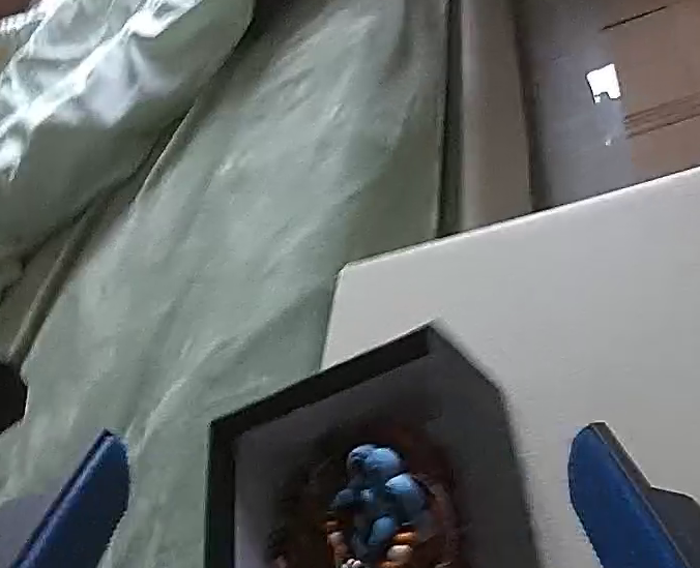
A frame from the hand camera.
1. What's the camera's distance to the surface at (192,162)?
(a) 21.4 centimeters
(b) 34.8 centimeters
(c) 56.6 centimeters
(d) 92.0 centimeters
(c)
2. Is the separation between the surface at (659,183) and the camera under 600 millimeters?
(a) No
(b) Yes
(b)
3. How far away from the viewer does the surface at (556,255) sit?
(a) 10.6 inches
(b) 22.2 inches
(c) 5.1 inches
(a)
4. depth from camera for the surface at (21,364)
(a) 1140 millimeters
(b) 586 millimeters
(b)
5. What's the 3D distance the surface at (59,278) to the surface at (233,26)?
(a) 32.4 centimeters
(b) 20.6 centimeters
(a)
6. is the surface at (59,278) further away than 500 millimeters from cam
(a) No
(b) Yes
(b)
